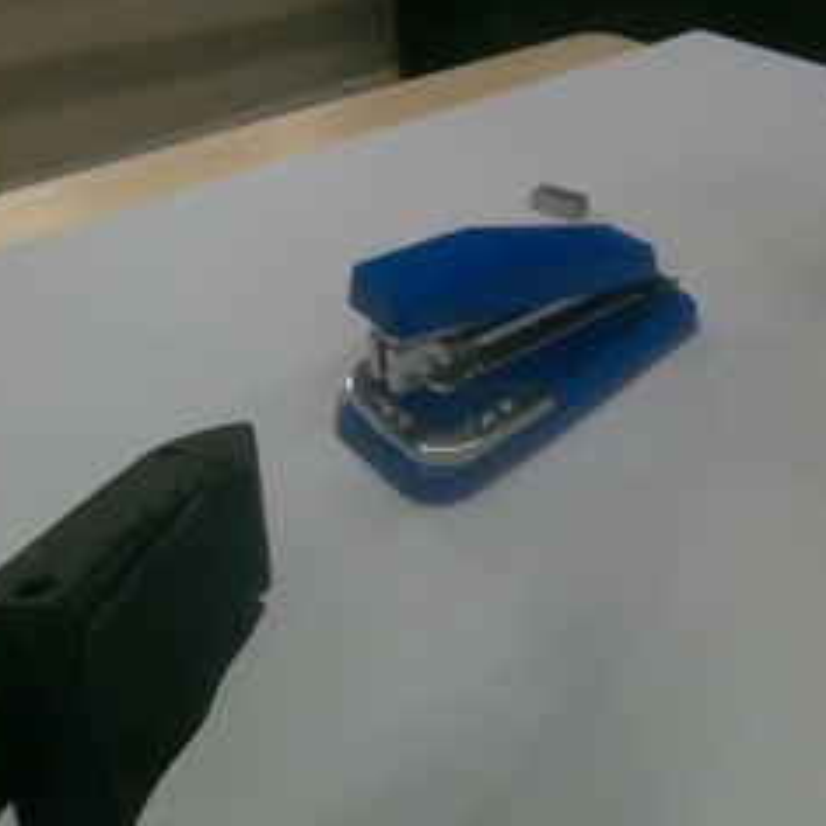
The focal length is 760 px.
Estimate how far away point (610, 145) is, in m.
0.410
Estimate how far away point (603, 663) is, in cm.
18.1
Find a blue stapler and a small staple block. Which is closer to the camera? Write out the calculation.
Blue stapler: pixel (526, 313), depth ≈ 23.3 cm
Small staple block: pixel (558, 204), depth ≈ 34.6 cm
Compare the depths: 23.3 < 34.6
Closer: blue stapler
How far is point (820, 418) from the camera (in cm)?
25.0
